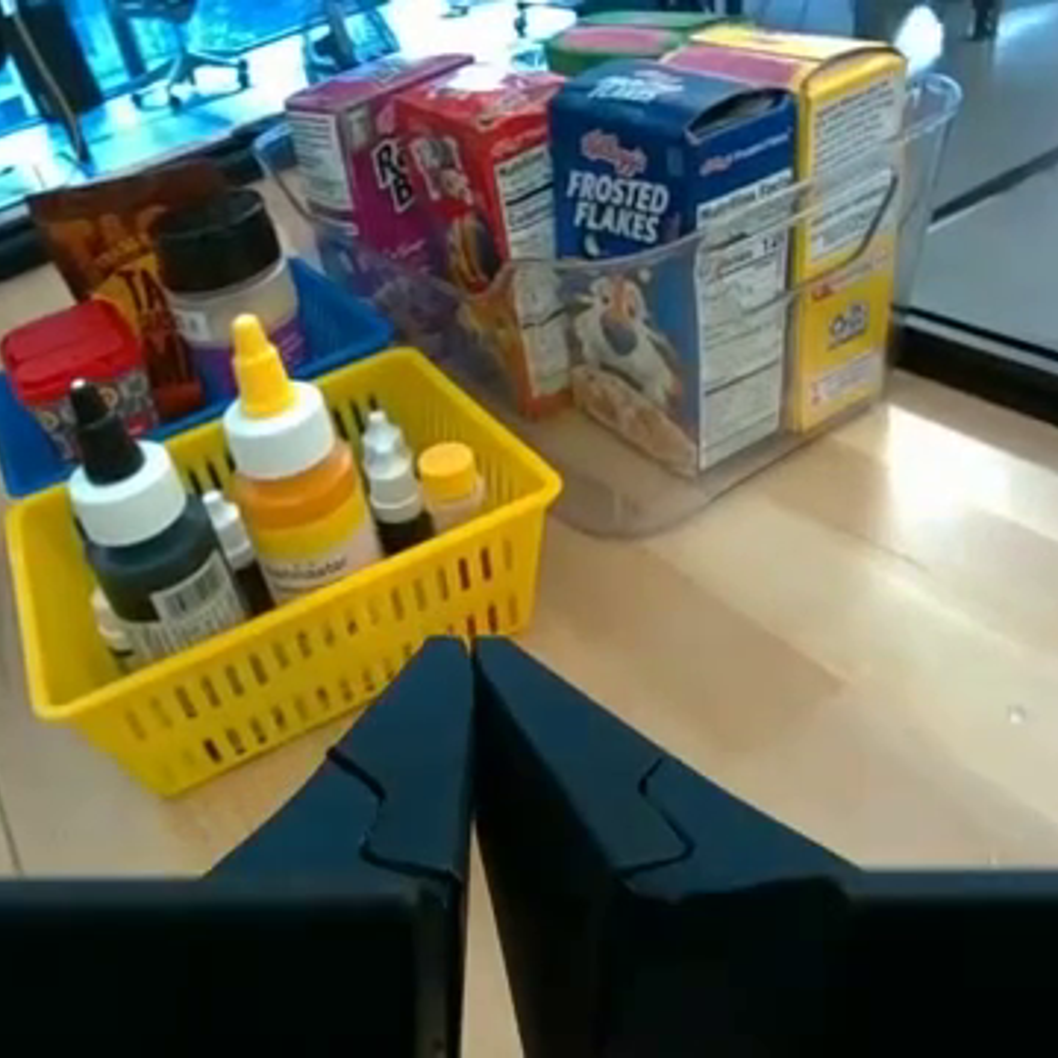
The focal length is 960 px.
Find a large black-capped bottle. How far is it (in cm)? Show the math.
Pixel: (154, 553)
Edge pixels: (83, 536), (182, 491)
Span in pixels = sqrt((182 - 83)^2 + (536 - 491)^2) = 109 px
True span: about 2.7 cm
Distance from the camera = focal length * true span / span in pixels = 960 * 2.7 / 109 = 23.8 cm
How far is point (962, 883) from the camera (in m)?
0.036
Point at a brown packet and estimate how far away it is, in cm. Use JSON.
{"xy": [95, 218], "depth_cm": 36.6}
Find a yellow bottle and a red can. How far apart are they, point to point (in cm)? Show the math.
Yellow bottle: pixel (298, 495), depth: about 24.9 cm
Red can: pixel (77, 342), depth: about 34.7 cm
Gap across the image: about 10.7 cm
Depth gap = 34.7 - 24.9 = 9.8 cm
Straight-line distance = sqrt(gap across the image^2 + depth gap^2) = sqrt(10.7^2 + 9.8^2) = 14.5 cm
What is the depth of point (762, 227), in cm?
28.6
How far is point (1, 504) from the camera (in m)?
0.439
